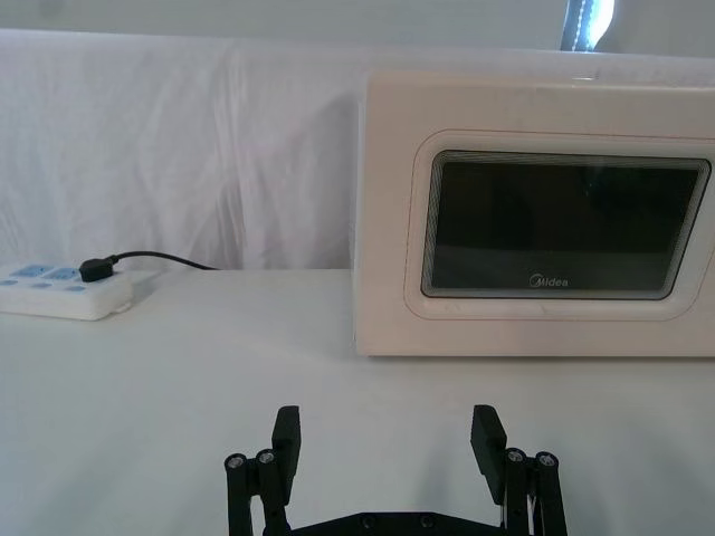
Question: Distance of the white power strip at pixel (63, 292) from the lens (centimeters)?
Answer: ~47.5 centimeters

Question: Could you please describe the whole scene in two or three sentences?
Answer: A pale microwave with a dark window stands on a white surface, with a white power strip and a black plug off to the left. White fabric hangs behind them, and the two black fingers of a gripper reach in from the bottom of the view.

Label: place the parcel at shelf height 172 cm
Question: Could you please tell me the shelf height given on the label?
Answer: The shelf height given on the label is 172 cm.

Question: At what distance from the camera does the black plug at pixel (99, 266) appear (centimeters)?
Answer: ~51.2 centimeters

Question: What depth does the camera see the spot at pixel (135, 144) at (centimeters)?
Answer: ~60.8 centimeters

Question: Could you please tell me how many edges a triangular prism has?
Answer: Nine edges

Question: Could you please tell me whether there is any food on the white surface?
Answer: No, there is no food on the white surface.

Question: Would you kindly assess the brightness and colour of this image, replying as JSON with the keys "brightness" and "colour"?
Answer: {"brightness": "moderate", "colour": "muted"}

